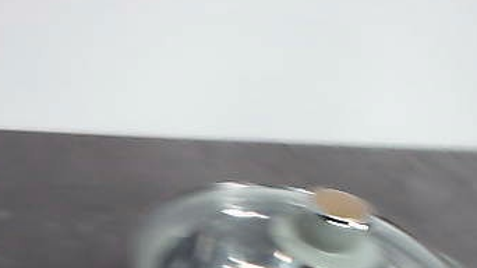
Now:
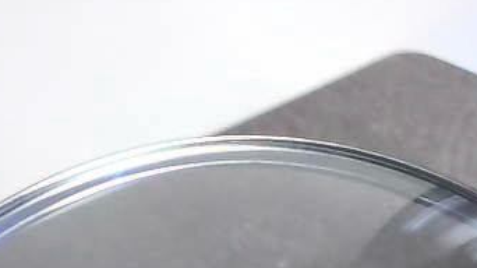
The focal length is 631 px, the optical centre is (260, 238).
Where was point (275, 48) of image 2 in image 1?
[416, 91]
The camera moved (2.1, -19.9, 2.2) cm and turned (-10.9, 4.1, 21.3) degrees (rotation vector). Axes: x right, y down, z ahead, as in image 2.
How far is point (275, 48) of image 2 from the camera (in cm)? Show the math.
Same point in image 1: (416, 91)
Lens distortion: small
With the camera's turn undone = (416, 91) rotated by (10.9, -4.1, -21.3) degrees = (289, -80)
Parallax in y = -80 - 48 = -128 px
Pixels from centre = -80 - 238 = -318 px
Depth = (focal length × move down - pixels from centre × move ahead) / parallax = (631 × (-19.9) - (-318) × 2.2) / (-128) = (-12556.9 - (-699.6)) / (-128) = -11857.3 / (-128) = 92.6 cm
